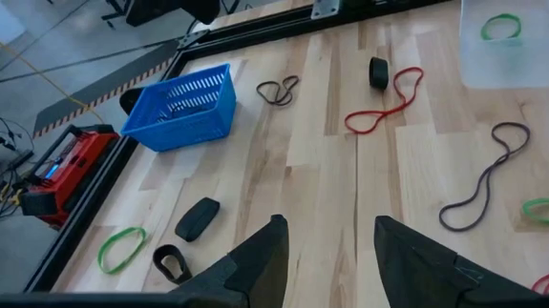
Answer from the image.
1. Am I to the right of the blue basket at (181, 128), meaning I should slide left? (yes/no)
yes
2. Along the approach vector, what's the offset from the TCP to the blue basket?
~12.7 inches
